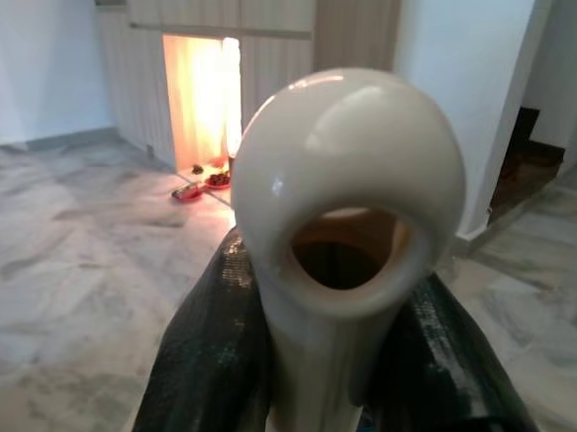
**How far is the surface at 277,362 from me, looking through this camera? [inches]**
2.7 inches

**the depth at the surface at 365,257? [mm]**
64 millimetres

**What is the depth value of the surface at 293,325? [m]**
0.060 metres

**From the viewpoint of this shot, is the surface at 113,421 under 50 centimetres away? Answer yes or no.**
no

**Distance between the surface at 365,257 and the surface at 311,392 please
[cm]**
2.7 centimetres

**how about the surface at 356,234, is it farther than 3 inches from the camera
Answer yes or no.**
no

